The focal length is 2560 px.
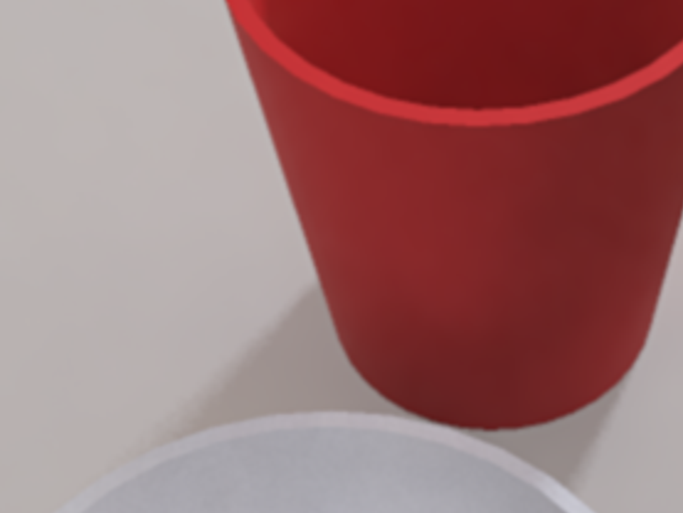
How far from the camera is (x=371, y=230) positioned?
407mm

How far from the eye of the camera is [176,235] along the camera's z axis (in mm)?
487

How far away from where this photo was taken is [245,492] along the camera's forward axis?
0.422 meters

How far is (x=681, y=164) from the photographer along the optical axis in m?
0.409
